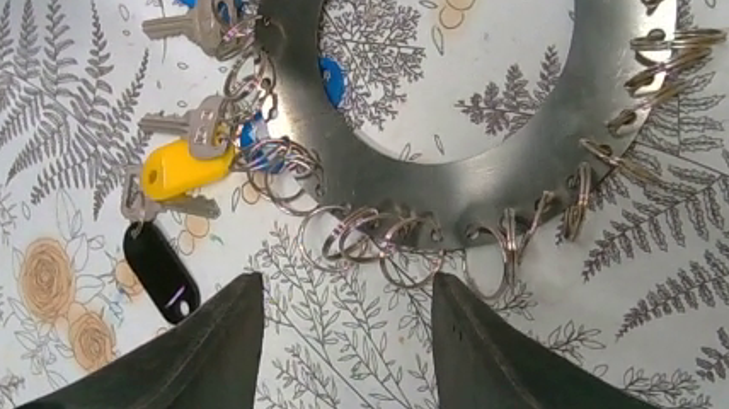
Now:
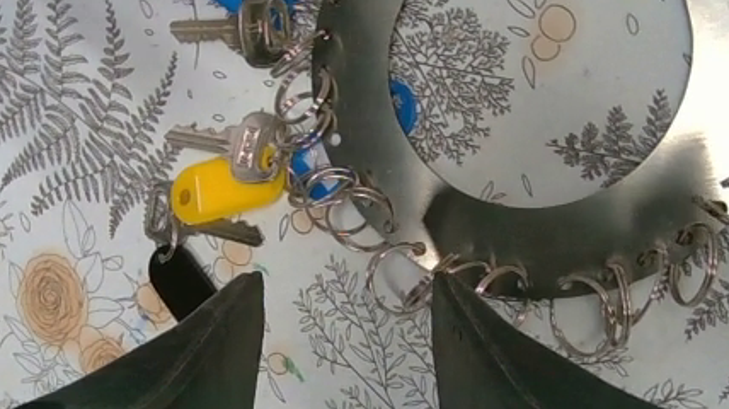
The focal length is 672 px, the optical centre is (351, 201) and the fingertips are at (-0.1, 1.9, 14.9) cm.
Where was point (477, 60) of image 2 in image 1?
[394, 33]
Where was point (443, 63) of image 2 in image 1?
[365, 39]
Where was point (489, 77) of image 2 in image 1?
[404, 48]
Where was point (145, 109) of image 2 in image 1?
[123, 101]
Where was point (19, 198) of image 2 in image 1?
[21, 189]
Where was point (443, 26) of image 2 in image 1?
[365, 5]
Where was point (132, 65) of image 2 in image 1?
[112, 63]
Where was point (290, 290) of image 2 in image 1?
[241, 257]
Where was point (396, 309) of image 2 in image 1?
[330, 268]
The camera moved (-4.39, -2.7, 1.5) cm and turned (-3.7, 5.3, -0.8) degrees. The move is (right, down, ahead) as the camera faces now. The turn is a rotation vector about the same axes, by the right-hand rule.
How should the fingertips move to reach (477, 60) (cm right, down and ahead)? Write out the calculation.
In image 1: (394, 33)
Lens distortion: small
Without the rotation = (394, 33) rotated by (3.7, -5.3, 0.8) degrees = (335, -13)
Shift in x = 335 − 477 = -142 px
Pixels from centre = 335 − 351 = -16 px
Depth = (focal length × move right − pixels from centre × move ahead) / shift = (672 × (-4.39) − (-16) × 1.5) / (-142) = (-2950.08 − (-24)) / (-142) = -2926.08 / (-142) = 20.6 cm
Right of the camera = (x − centre x) × depth / focal length = (477 − 351) × 20.6 / 672 = 3.9 cm
Down from the camera = (y − centre y) × depth / focal length = (60 − 201) × 20.6 / 672 = -4.3 cm
Offset = (right, down, depth) − fingertips = (3.9, -4.3, 20.6) − (-0.1, 1.9, 14.9) = (4.0, -6.2, 5.7) cm
Is that point where the fingertips would close? no
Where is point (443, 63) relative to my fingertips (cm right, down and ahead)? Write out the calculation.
In image 1: (365, 39)
Lens distortion: small
Without the rotation = (365, 39) rotated by (3.7, -5.3, 0.8) degrees = (305, -8)
Shift in x = 305 − 443 = -138 px
Pixels from centre = 305 − 351 = -46 px
Depth = (focal length × move right − pixels from centre × move ahead) / shift = (672 × (-4.39) − (-46) × 1.5) / (-138) = (-2950.08 − (-69)) / (-138) = -2881.08 / (-138) = 20.9 cm
Right of the camera = (x − centre x) × depth / focal length = (443 − 351) × 20.9 / 672 = 2.9 cm
Down from the camera = (y − centre y) × depth / focal length = (63 − 201) × 20.9 / 672 = -4.3 cm
Offset = (right, down, depth) − fingertips = (2.9, -4.3, 20.9) − (-0.1, 1.9, 14.9) = (3.0, -6.2, 6.0) cm
Is that point where the fingertips would close? no
